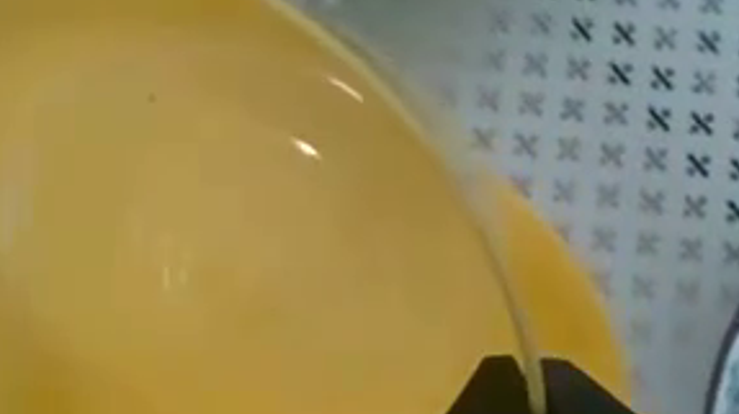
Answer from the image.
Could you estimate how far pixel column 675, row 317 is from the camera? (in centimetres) 21.8 cm
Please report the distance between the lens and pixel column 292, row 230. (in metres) 0.146 m
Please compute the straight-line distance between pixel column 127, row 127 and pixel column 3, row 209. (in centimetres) 2.8 cm
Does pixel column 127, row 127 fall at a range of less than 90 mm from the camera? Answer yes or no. no
